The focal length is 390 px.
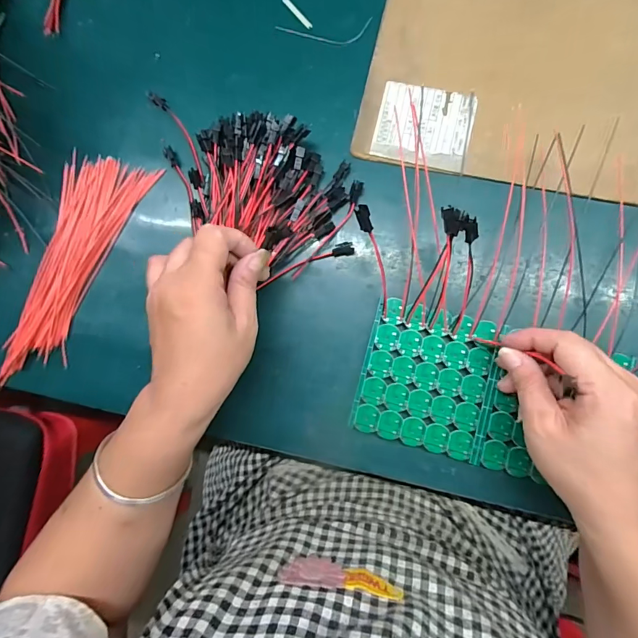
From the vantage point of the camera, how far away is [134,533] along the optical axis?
0.968 ft

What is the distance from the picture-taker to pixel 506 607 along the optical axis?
0.262 m

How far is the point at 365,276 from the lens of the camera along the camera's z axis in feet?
1.100

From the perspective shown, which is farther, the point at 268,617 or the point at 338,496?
the point at 338,496

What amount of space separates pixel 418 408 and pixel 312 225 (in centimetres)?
17.2

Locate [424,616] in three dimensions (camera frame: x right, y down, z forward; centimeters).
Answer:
(5.9, 16.2, 22.4)

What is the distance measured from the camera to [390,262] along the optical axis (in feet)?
1.082

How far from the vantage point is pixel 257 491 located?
0.413 meters

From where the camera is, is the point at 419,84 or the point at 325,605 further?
the point at 419,84

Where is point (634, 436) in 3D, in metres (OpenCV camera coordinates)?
(0.176, 0.065, 0.216)

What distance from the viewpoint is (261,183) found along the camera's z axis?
1.055 feet

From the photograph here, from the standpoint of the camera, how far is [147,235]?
0.357 meters

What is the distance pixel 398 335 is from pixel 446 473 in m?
0.115

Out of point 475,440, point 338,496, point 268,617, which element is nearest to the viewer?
point 268,617

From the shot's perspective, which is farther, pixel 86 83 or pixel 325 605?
pixel 86 83

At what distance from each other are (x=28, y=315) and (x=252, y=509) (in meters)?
0.274

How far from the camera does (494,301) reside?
0.317 meters

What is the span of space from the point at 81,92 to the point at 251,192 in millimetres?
205

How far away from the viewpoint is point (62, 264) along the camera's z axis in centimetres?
35.8

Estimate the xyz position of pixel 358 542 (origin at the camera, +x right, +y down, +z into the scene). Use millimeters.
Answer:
(28, 155, 284)

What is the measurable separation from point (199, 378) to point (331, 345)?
0.392 ft

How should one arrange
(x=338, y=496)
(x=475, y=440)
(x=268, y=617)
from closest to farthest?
(x=268, y=617)
(x=475, y=440)
(x=338, y=496)

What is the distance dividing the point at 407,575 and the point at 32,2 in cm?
62.1
